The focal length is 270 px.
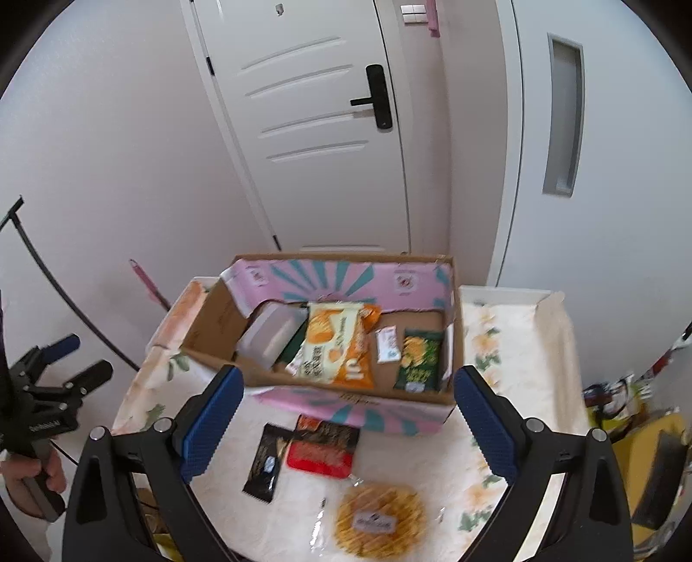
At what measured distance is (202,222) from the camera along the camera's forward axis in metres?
1.01

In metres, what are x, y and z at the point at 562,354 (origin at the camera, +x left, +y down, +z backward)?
(-0.260, 0.072, -0.235)

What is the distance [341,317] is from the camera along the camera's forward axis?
31.7cm

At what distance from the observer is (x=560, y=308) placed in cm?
25.5

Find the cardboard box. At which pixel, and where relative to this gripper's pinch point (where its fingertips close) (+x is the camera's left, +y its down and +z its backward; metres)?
(346, 407), offset (0.001, 0.073, -0.114)

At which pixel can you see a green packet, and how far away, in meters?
[420,357], 0.305 meters

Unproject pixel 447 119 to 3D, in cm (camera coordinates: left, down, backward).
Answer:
(-38.1, -65.9, -78.7)

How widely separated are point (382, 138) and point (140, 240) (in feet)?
3.25

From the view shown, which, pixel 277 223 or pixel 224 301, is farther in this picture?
pixel 277 223

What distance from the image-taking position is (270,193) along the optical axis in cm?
123.3

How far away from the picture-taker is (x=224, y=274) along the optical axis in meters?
0.35

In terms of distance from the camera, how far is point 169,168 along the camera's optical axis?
30.64 inches

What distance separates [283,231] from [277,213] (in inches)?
4.62

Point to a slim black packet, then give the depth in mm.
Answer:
[267, 461], 252 mm

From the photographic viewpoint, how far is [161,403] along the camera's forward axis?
0.33 meters

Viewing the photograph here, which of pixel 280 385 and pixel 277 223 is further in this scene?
pixel 277 223

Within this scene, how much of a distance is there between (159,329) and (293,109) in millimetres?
971

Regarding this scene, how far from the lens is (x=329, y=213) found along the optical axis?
125.7cm

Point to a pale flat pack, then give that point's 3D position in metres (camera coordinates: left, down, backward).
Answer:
(273, 333), at (0.097, 0.051, -0.342)

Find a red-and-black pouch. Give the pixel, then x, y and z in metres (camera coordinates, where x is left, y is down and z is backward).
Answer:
(322, 445), at (0.025, 0.162, -0.252)

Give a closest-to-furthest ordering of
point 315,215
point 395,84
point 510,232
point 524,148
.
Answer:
point 524,148 < point 510,232 < point 395,84 < point 315,215

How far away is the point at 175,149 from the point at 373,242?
1.03 m

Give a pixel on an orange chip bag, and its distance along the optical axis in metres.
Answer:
[337, 346], 0.298 metres
